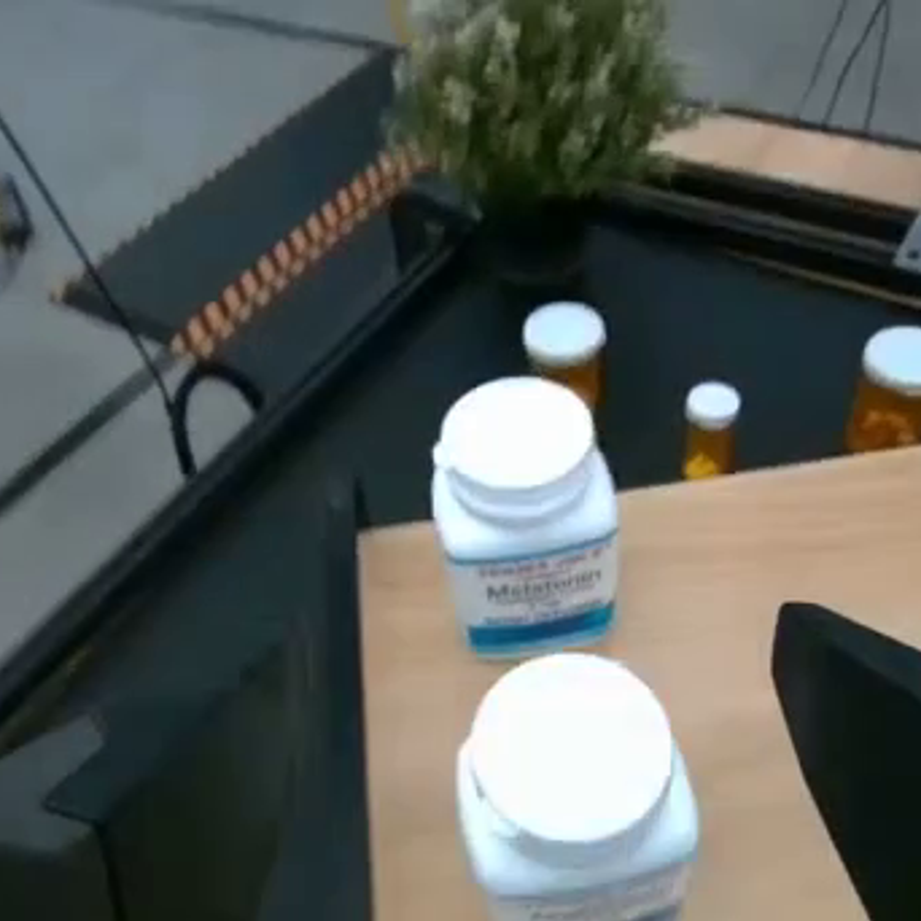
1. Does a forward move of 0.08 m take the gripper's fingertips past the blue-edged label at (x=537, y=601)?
No.
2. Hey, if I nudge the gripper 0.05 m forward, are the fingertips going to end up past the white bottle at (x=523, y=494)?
No.
